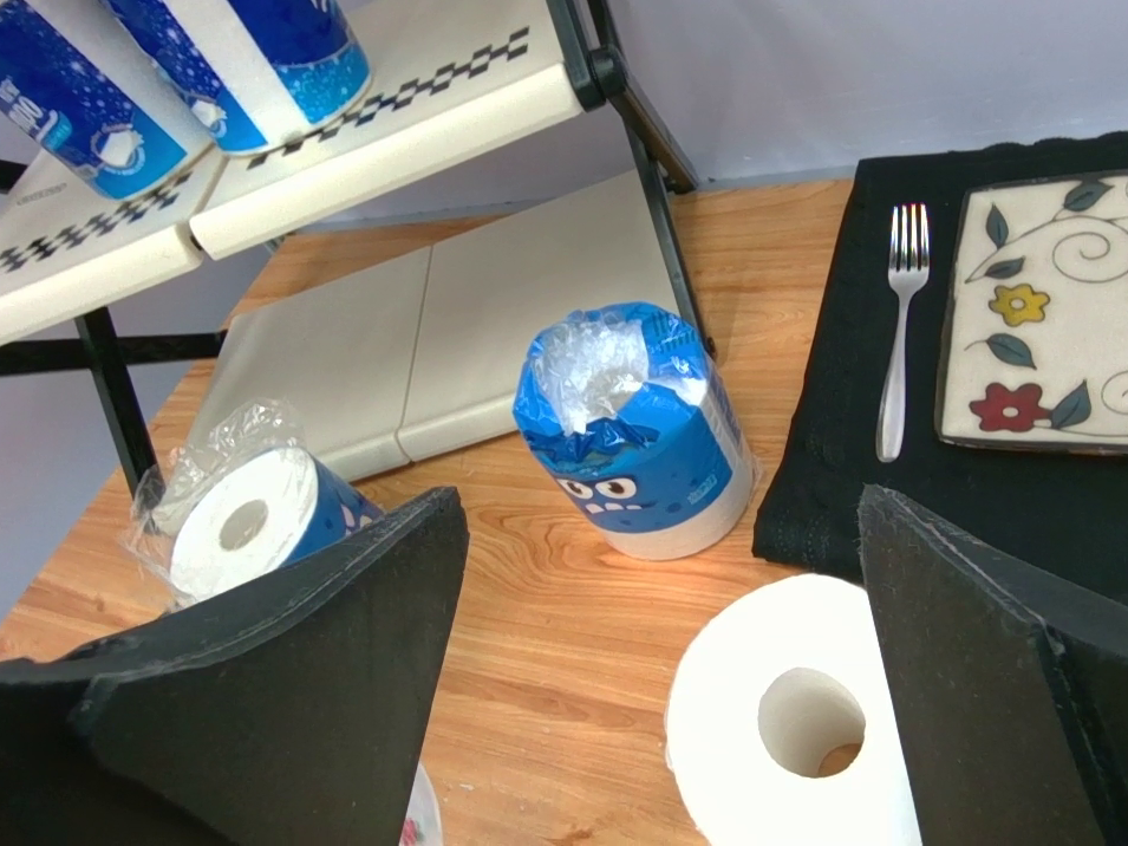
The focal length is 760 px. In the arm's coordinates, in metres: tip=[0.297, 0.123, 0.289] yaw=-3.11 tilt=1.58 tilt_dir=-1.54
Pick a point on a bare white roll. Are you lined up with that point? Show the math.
Bare white roll: at (780, 696)
Spot straight below the gripper: (862, 812)
Offset right in the picture ≈ -0.013 m
Offset up in the picture ≈ 0.021 m
Picture right, in the arm's axes = (cos(yaw), sin(yaw)) = (cos(-3.11), sin(-3.11)) = (-1.000, -0.032)
Picture up, in the arm's axes = (-sin(yaw), cos(yaw)) = (0.032, -1.000)
Move = offset right · picture right + offset up · picture up = -0.013 · (-1.000, -0.032) + 0.021 · (0.032, -1.000) = (0.014, -0.021) m
New position = tip + move = (0.297, 0.123) + (0.014, -0.021) = (0.311, 0.102) m
Distance to move = √(0.014² + (-0.021)²) = 0.025 m
Lined up (within 0.02 m)? 0.025 ≥ 0.02, so no
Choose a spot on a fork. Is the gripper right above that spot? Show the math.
Fork: at (911, 215)
Spot straight below the gripper: (862, 812)
Offset right in the picture ≈ 0.095 m
Offset up in the picture ≈ 0.362 m
Picture right, in the arm's axes = (cos(yaw), sin(yaw)) = (cos(-3.11), sin(-3.11)) = (-1.000, -0.032)
Picture up, in the arm's axes = (-sin(yaw), cos(yaw)) = (0.032, -1.000)
Move = offset right · picture right + offset up · picture up = 0.095 · (-1.000, -0.032) + 0.362 · (0.032, -1.000) = (-0.083, -0.365) m
New position = tip + move = (0.297, 0.123) + (-0.083, -0.365) = (0.214, -0.242) m
Distance to move = √((-0.083)² + (-0.365)²) = 0.374 m
Lined up (within 0.02 m)? 0.374 ≥ 0.02, so no
